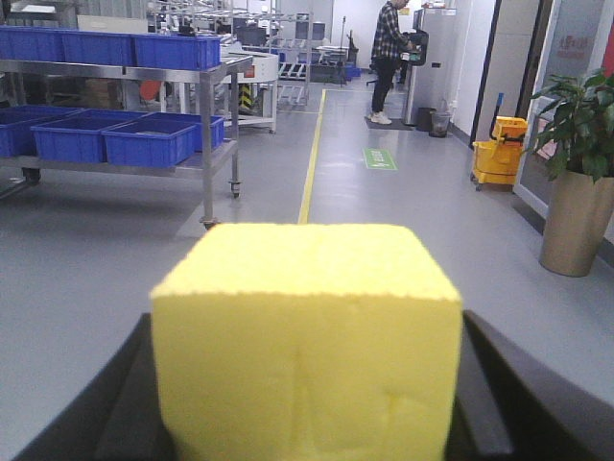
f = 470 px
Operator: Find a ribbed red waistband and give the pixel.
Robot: Can't see any ribbed red waistband.
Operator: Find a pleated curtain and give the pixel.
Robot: Can't see any pleated curtain.
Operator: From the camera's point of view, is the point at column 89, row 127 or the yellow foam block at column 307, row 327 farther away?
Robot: The point at column 89, row 127.
